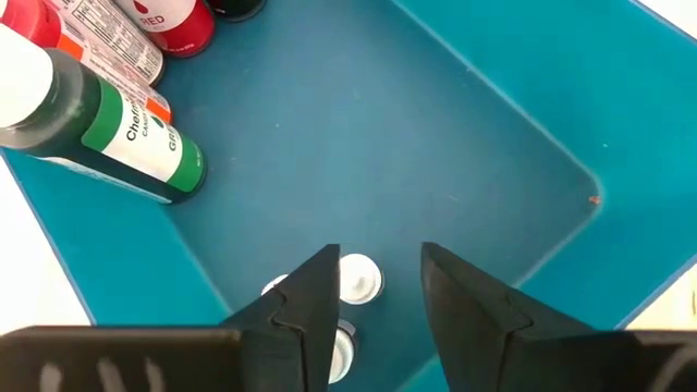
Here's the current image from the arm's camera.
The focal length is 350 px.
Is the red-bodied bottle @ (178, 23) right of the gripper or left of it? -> The red-bodied bottle @ (178, 23)? left.
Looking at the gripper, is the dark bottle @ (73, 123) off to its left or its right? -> Left, that's it.
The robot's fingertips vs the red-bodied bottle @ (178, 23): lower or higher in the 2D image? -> In the 2D image, the robot's fingertips appear lower than the red-bodied bottle @ (178, 23).
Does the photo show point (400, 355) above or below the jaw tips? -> In the photo, point (400, 355) is below the jaw tips.
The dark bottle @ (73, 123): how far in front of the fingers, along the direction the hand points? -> Approximately 1.3 centimeters.
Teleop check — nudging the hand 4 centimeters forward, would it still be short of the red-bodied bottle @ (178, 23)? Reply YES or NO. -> YES.
